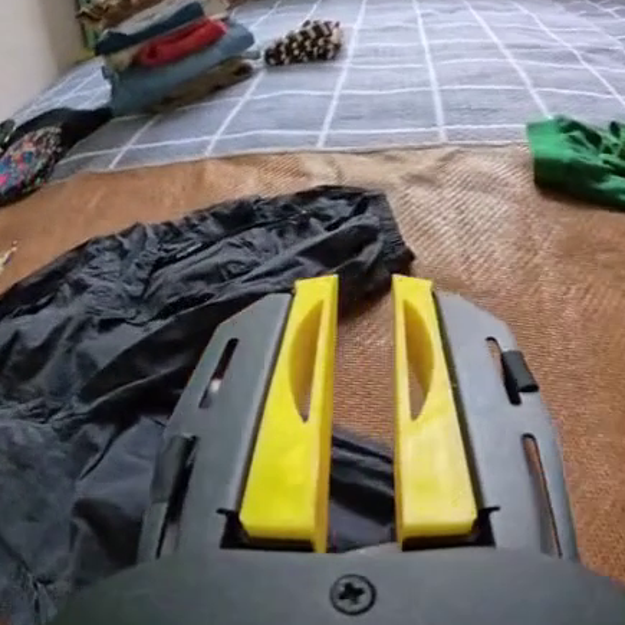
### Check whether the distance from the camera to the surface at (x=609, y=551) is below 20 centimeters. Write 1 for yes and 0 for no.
0

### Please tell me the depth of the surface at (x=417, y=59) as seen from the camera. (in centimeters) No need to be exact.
109 centimeters

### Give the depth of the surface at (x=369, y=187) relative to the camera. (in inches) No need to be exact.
28 inches

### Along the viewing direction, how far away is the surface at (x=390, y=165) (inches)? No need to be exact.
29 inches

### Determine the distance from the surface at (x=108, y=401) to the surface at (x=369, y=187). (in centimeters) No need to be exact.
55 centimeters

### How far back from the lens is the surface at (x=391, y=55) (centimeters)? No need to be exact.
115 centimeters

